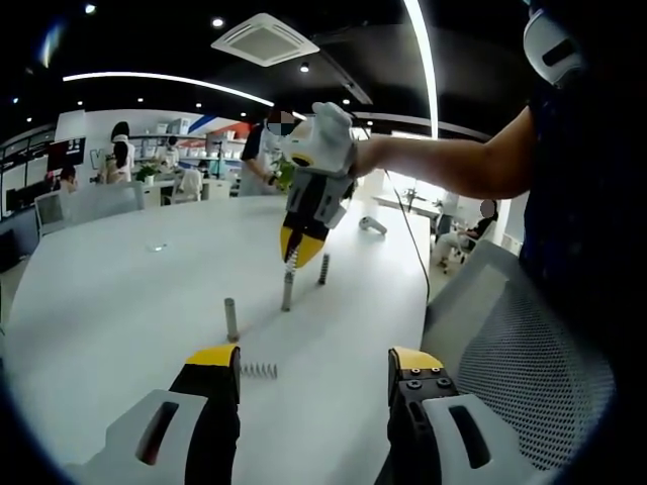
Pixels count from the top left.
How far is pixel (274, 320) located from pixel (414, 121)?
[1] 989.8 centimetres
[2] 514.8 centimetres
Answer: 2
Camera-to-pixel (274, 320) range?
[1] 19.2 centimetres
[2] 13.2 centimetres
[3] 28.0 centimetres
Answer: 3
Checking: how far is pixel (412, 320) from my camera right now?
[1] 68.0 centimetres
[2] 320.9 centimetres
[3] 147.8 centimetres
[4] 31.3 centimetres
Answer: 4
Camera-wise, pixel (427, 262) or pixel (414, 121), which is closer?
[1] pixel (427, 262)
[2] pixel (414, 121)
Answer: 1
What's the as-the-crow-flies distance from pixel (200, 278) to pixel (404, 92)?
[1] 458.0 centimetres
[2] 225.7 centimetres
Answer: 1
